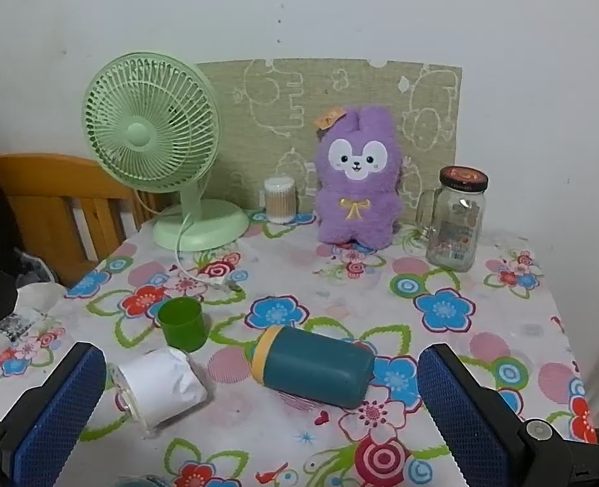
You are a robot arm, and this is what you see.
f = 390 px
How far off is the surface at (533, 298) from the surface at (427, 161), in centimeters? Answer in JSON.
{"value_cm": 28.7}
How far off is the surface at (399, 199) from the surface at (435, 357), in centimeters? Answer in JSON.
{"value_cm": 51.3}
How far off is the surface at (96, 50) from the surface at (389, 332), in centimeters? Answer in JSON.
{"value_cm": 74.9}
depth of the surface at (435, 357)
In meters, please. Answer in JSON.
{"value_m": 0.109}
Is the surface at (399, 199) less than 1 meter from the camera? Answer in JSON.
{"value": true}
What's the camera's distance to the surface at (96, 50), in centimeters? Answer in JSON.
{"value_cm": 64.4}
